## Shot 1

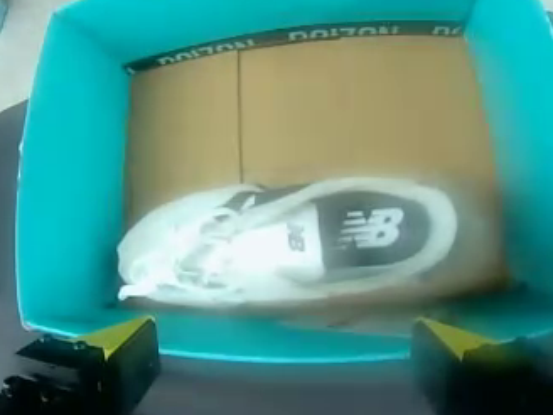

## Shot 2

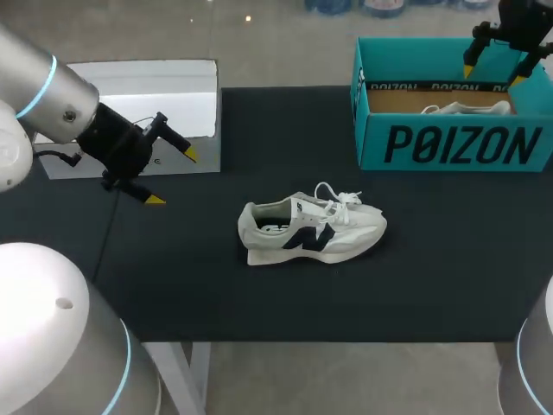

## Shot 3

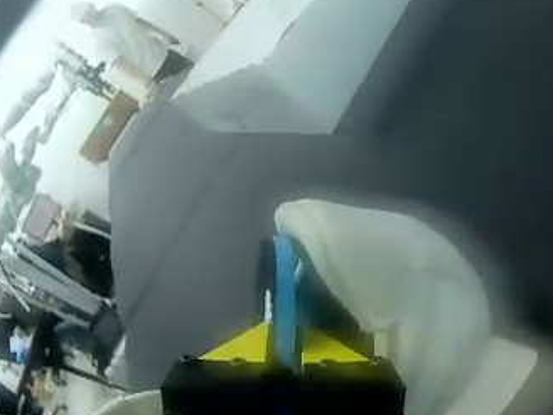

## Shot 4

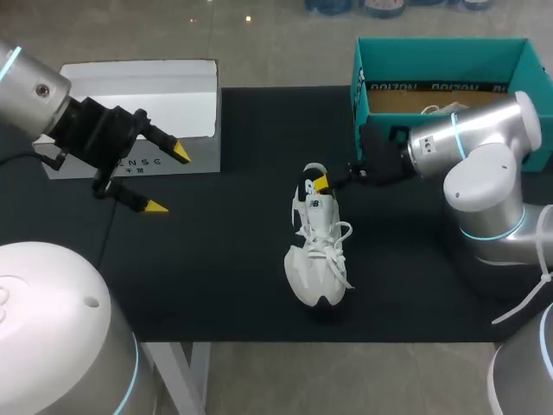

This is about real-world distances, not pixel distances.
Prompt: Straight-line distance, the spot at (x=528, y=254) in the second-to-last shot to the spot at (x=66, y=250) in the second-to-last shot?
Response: 152.5 in.

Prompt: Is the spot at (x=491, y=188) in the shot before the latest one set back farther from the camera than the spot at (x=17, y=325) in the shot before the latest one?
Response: No.

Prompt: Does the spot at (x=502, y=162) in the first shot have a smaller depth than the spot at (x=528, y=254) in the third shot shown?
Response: No.

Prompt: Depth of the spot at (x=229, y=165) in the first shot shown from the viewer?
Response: 13.8 in.

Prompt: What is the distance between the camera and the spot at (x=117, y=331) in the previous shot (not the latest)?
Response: 67.5 in.

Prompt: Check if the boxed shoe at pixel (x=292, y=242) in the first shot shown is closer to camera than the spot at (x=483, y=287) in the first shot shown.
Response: Yes.

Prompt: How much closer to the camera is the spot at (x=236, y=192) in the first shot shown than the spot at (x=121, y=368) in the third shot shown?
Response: 56.1 in.

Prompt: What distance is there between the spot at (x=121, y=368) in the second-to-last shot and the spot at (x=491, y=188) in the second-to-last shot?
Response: 79.0 in.

